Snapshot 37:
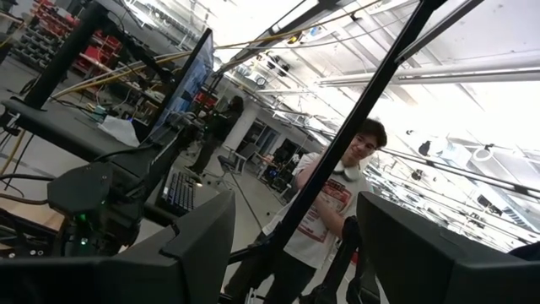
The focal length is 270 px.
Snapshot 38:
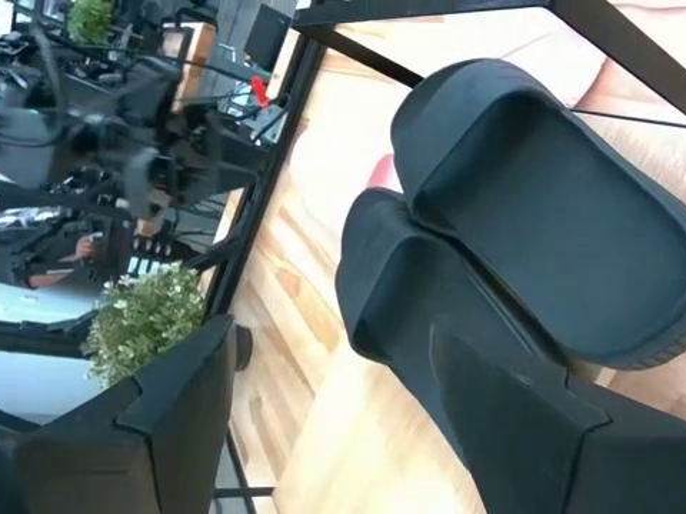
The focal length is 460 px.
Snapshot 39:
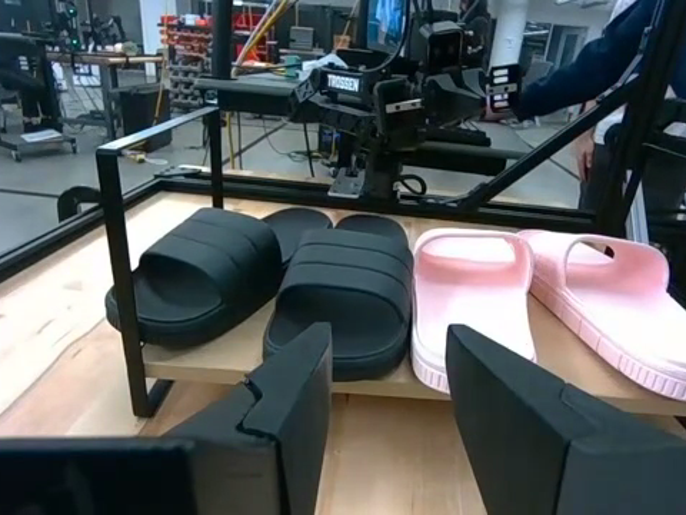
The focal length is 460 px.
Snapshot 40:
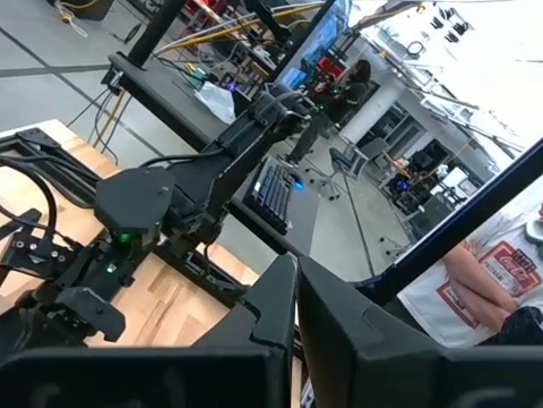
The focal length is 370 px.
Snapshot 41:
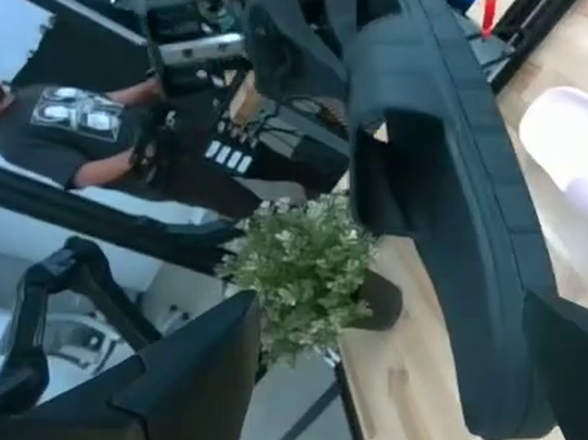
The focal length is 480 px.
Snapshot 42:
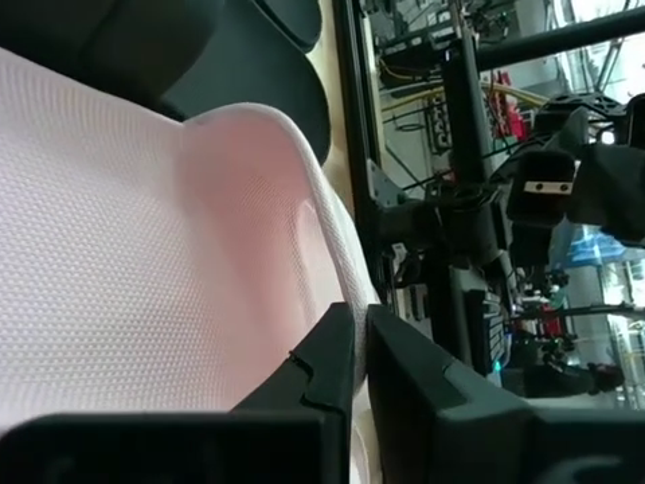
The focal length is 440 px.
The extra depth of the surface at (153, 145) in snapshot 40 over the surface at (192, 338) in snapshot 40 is 225.8 cm.
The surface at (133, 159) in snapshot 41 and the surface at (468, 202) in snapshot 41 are 168.2 cm apart.
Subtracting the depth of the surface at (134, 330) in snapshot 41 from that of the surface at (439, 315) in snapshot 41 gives -27.1 cm.
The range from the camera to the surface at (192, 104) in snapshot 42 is 15.7 cm.
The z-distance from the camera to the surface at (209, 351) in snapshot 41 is 7.6 cm.
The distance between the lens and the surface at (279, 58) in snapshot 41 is 28.0 cm.
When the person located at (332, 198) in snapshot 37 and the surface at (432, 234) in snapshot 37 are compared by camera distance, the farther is the person located at (332, 198) in snapshot 37.
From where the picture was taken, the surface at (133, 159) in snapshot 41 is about 173.3 cm away.
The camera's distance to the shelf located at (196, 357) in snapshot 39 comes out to 31.6 cm.
